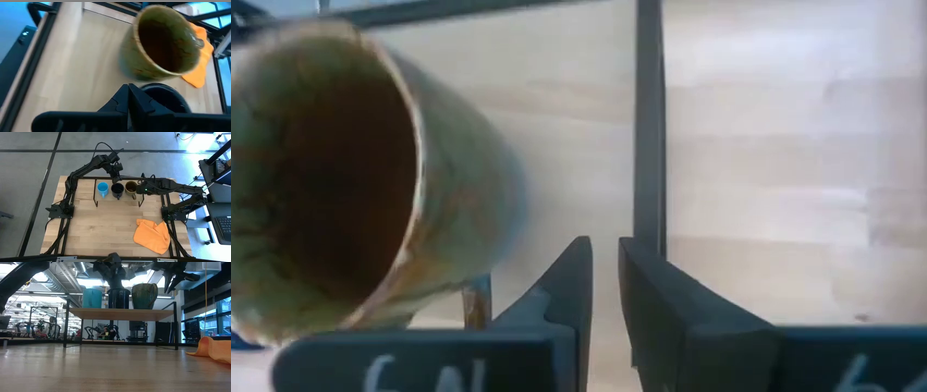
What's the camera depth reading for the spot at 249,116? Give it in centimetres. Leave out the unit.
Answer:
13
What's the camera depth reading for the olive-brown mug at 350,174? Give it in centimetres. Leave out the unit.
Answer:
17
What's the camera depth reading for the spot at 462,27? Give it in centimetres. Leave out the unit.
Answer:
24
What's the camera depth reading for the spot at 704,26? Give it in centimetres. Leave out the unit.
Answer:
34
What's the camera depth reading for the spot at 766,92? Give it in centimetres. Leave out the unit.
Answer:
31
